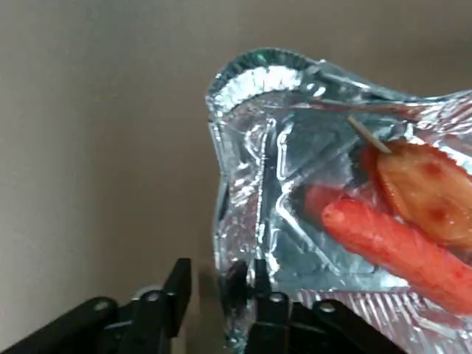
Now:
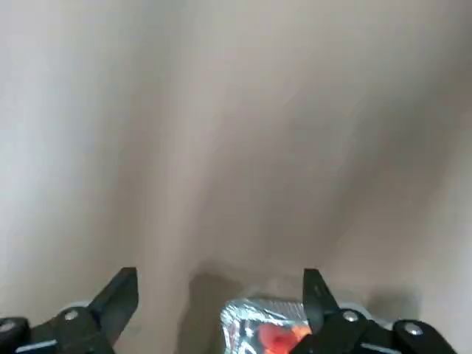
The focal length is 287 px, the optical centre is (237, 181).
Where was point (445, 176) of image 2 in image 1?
out of view
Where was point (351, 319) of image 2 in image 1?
on the gripper
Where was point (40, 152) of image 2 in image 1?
out of view
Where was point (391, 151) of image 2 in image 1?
out of view
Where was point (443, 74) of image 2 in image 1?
out of view
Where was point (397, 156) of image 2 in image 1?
out of view
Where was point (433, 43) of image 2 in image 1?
out of view
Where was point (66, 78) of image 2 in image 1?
out of view
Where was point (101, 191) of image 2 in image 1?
out of view
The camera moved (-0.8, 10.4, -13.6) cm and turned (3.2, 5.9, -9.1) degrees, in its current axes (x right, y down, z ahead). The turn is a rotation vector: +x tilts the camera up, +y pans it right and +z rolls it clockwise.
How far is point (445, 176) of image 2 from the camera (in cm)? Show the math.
In image 1: out of view, so can't triangulate
Depth: about 32.8 cm
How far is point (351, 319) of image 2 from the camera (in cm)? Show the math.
In image 1: it moves with the camera, so can't triangulate
Depth: about 9.3 cm
